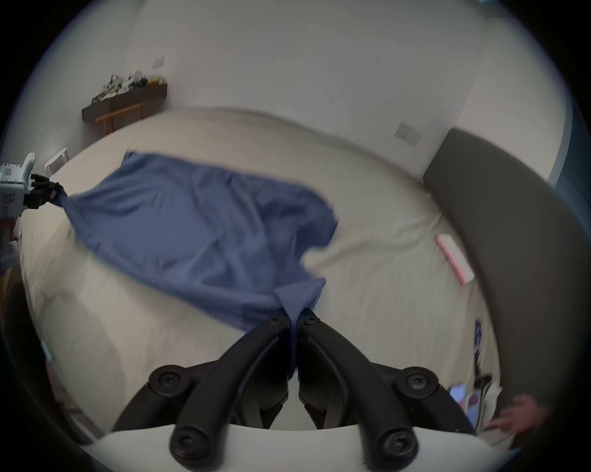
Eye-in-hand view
Input: Measure the straight-line distance from the surface at column 214, row 309 to the surface at column 319, row 277. Give it in millimeters. Roughly is fine. Return JSON.
Output: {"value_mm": 175}
Input: Need to know the nearer one: the surface at column 347, row 241 or the surface at column 319, row 277. Return JSON.
Output: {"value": "surface at column 319, row 277"}
Input: If I'm looking through this camera, how far away is the surface at column 350, row 284? Give it in millimeters. Roughly is fine. Return JSON.
Output: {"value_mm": 296}
Input: How much more distant than the surface at column 214, row 309 is the surface at column 420, row 285? Give it in millimeters. Roughly is fine. Return JSON.
Output: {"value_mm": 140}
Input: Give me the range from the camera to the surface at column 416, row 332. Give it in millimeters. Roughly is fine. Return JSON.
Output: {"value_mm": 251}
Input: How far from the camera would you say the surface at column 193, row 339 is? Give it in millimeters. Roughly is fine. Return JSON.
Output: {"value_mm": 175}
Input: how far is it the surface at column 420, row 285 to the surface at column 416, row 332
Give it in millimeters. Roughly is fine. Return JSON.
Output: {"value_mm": 127}
